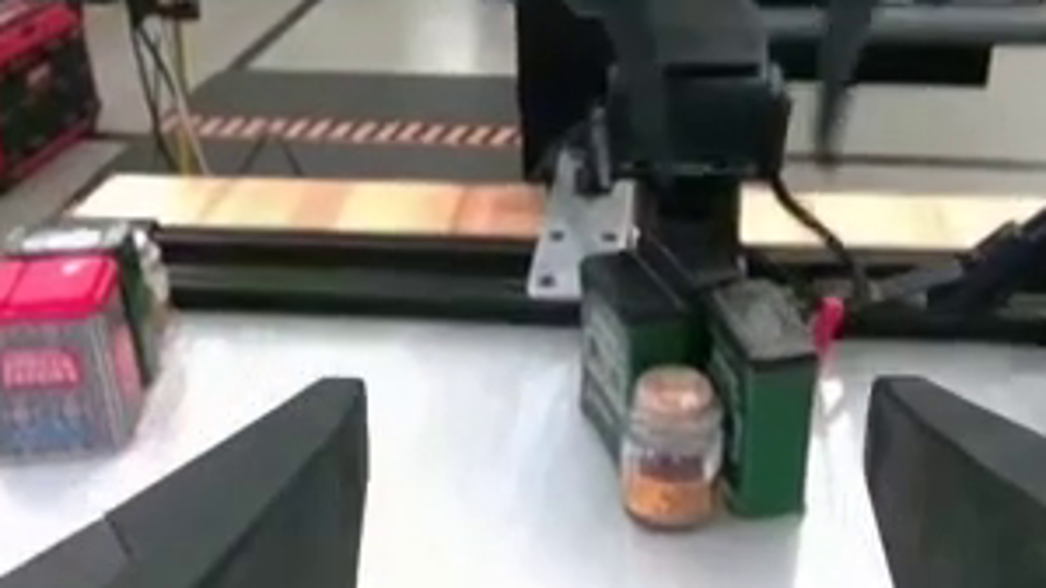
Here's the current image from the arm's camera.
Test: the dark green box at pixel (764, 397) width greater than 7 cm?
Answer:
No.
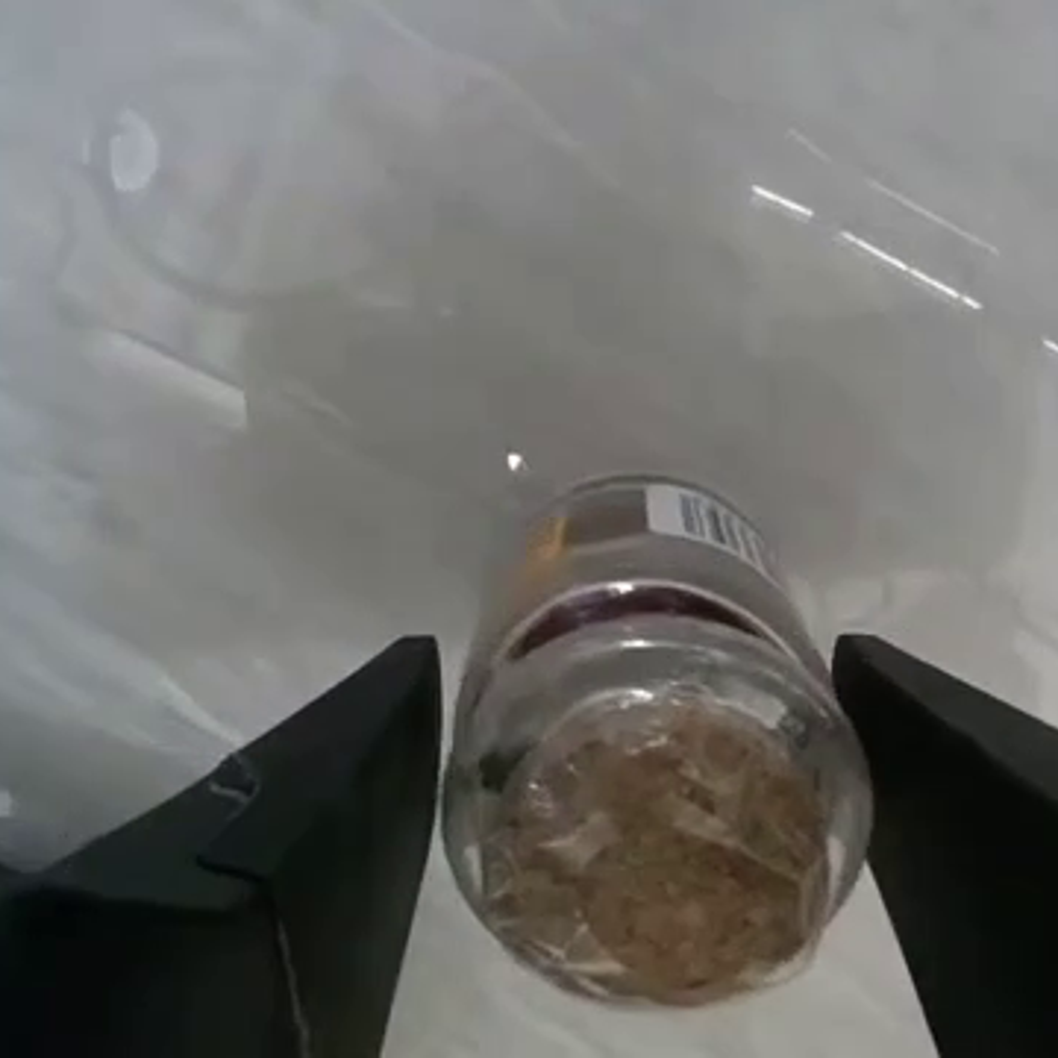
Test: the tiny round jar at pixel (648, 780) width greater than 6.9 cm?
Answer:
No.
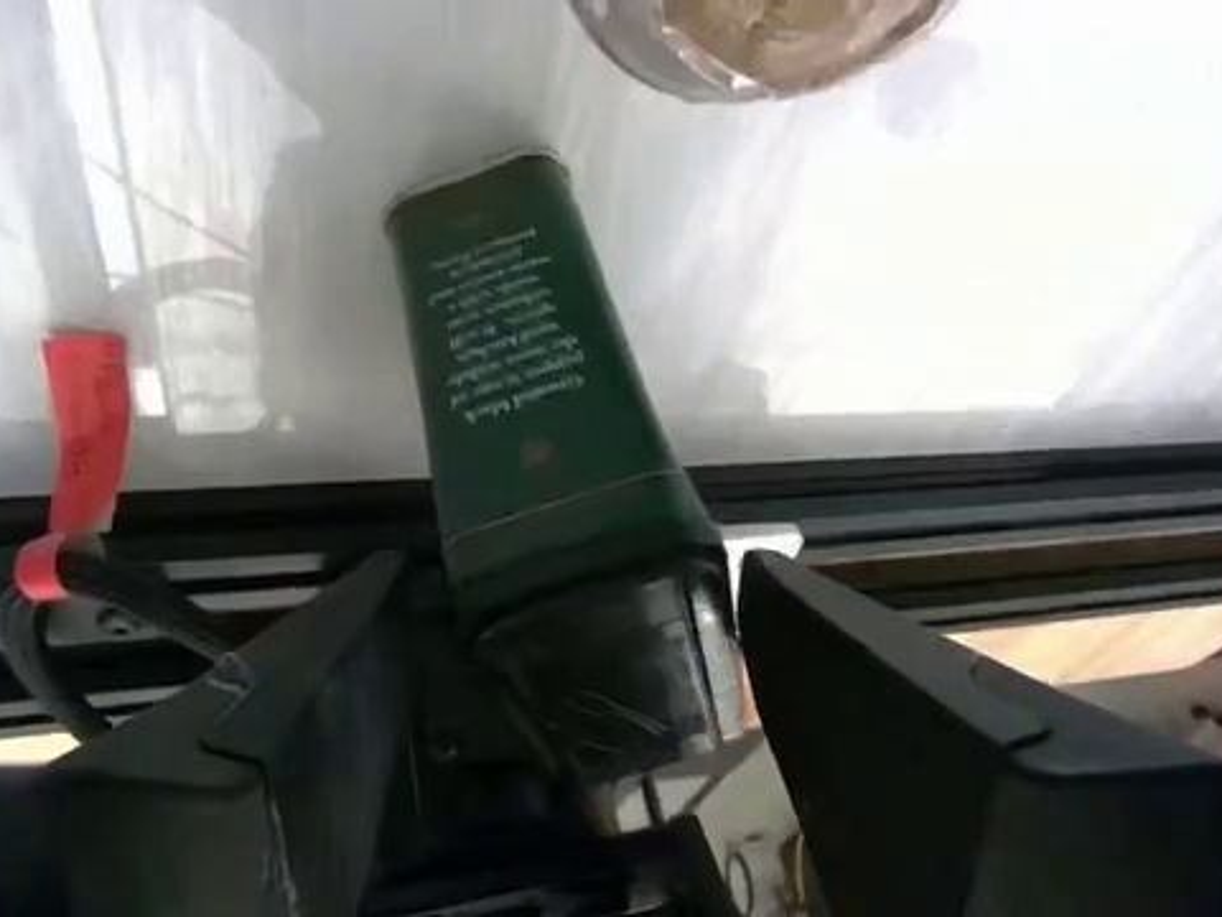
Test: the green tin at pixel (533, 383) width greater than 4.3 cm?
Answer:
No.
